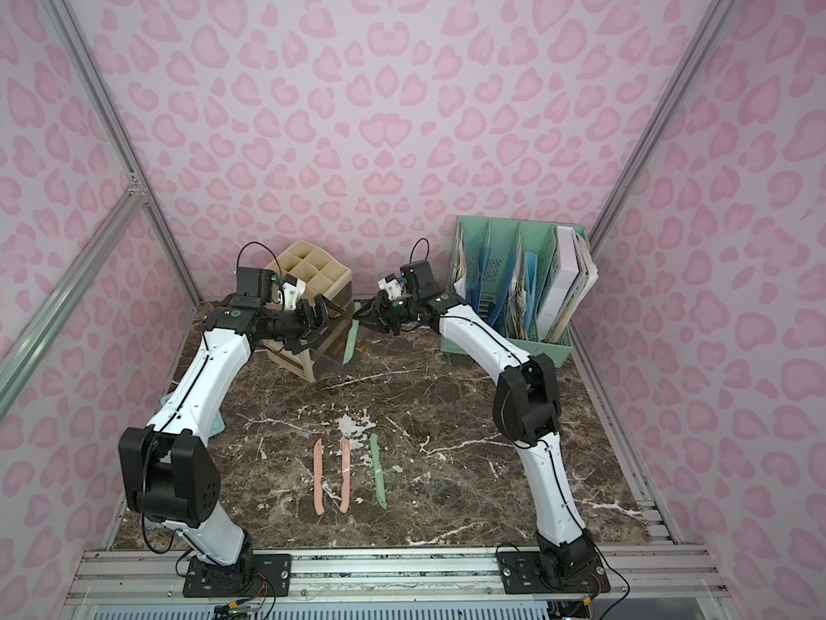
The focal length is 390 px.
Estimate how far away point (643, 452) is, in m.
0.947
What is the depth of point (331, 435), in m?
0.939
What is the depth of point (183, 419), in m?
0.470
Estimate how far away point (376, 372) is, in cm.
105.5
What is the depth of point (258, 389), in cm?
103.0
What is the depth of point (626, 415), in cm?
100.5
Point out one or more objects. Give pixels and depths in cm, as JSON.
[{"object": "white book in rack", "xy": [574, 272], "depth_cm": 91.8}, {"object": "aluminium mounting rail", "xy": [104, 576], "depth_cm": 75.9}]
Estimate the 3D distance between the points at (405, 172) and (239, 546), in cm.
88.2
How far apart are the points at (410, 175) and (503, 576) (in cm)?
90.6
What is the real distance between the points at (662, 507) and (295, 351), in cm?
89.3
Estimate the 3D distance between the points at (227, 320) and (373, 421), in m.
0.502
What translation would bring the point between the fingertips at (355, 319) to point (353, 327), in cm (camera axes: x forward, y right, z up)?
-0.8, -0.5, -2.2
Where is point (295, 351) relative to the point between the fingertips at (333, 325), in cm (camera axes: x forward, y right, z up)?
-2.1, -7.8, -5.4
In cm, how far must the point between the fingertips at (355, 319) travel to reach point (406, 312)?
15.0
